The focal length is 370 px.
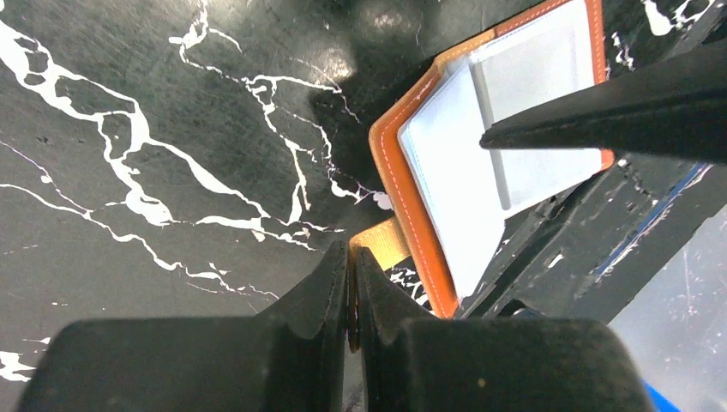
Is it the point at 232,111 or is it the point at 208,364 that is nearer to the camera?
the point at 208,364

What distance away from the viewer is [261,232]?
18.2cm

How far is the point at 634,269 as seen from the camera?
284mm

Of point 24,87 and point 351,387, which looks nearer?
point 24,87

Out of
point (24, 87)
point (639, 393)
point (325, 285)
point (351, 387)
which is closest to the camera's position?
point (639, 393)

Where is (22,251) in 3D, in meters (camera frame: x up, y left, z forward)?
(-0.018, 0.141, 0.155)

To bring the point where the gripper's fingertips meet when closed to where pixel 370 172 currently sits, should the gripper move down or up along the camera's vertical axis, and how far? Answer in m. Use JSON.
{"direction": "up", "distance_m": 0.036}

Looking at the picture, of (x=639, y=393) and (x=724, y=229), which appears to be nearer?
(x=639, y=393)

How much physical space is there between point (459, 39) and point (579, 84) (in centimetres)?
6.8

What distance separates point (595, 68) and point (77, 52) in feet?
0.746

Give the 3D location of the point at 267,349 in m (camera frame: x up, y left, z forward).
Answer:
(-0.013, 0.008, 0.034)

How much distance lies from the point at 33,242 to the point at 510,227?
0.244 meters

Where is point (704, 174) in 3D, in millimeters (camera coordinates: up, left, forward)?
(25, -246, 260)

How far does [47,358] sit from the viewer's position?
32 mm

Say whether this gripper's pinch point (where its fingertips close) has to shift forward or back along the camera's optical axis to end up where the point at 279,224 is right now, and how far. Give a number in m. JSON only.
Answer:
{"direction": "forward", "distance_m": 0.034}

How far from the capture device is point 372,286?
0.097 m

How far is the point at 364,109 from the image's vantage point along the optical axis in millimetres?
171

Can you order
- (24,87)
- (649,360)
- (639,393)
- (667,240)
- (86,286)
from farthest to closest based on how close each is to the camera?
(649,360)
(667,240)
(86,286)
(24,87)
(639,393)

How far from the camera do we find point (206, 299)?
0.189 meters

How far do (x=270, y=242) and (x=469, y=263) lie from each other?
9.7 cm

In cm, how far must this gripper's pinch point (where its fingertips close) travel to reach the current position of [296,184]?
4.8

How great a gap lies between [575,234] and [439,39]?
0.565ft

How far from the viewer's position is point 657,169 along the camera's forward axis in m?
0.248

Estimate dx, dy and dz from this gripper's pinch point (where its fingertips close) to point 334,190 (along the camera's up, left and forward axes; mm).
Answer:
(27, 8, 35)

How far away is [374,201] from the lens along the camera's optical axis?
193mm

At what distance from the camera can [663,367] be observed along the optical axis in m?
0.372

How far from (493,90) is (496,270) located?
125 millimetres
